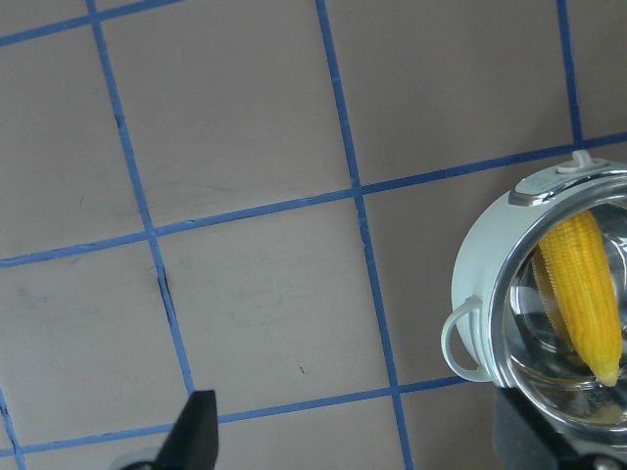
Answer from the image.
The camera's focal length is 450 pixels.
[INFO] the spot at 224,51 z-depth: 485 mm
[INFO] the spot at 24,295 distance from lens: 536 mm
[INFO] excess range of the spot at 340,27 relative to the spot at 608,191: 109 mm
